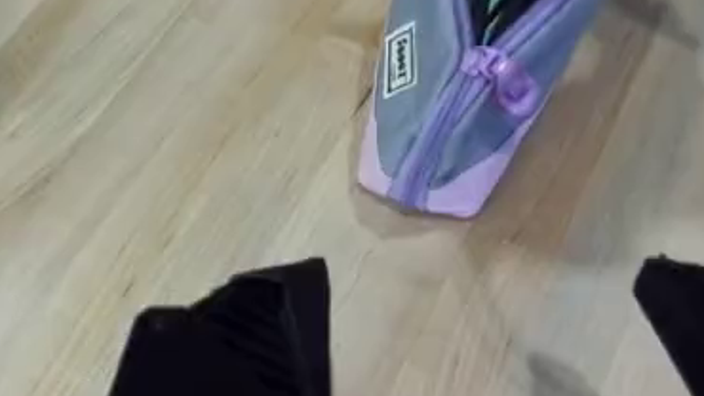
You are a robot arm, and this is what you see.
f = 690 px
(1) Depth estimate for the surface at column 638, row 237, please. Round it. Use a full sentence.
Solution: Seen from the camera, the surface at column 638, row 237 lies at a depth of 38 cm.
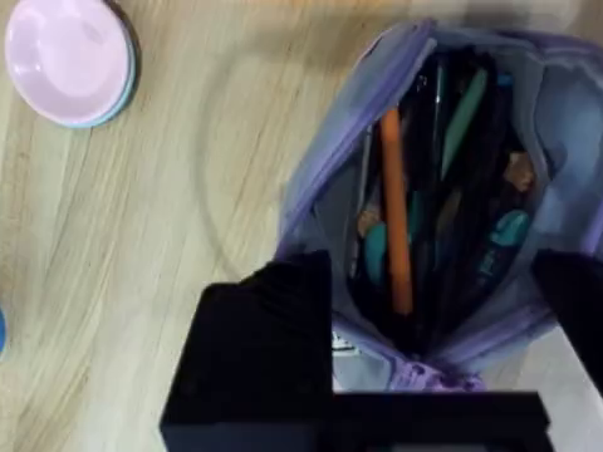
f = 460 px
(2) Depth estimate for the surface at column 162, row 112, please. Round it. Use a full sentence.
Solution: Seen from the camera, the surface at column 162, row 112 lies at a depth of 29 cm.
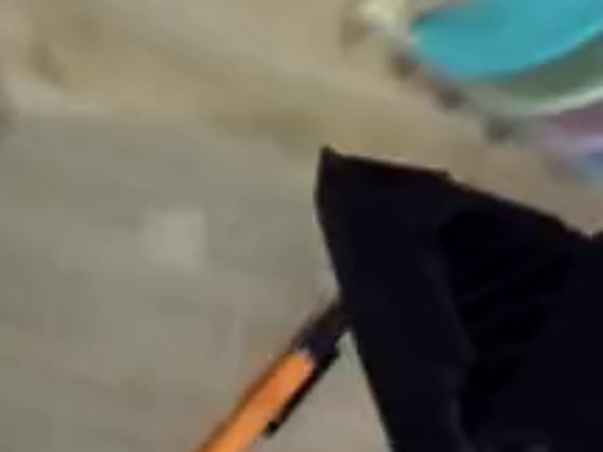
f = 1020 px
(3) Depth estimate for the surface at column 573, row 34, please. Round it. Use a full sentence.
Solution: Seen from the camera, the surface at column 573, row 34 lies at a depth of 35 cm.
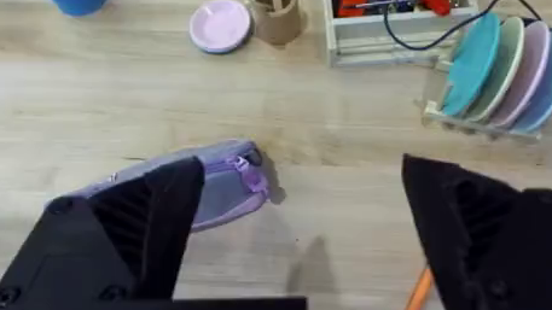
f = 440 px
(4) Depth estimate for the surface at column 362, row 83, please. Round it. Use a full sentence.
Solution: Seen from the camera, the surface at column 362, row 83 lies at a depth of 54 cm.
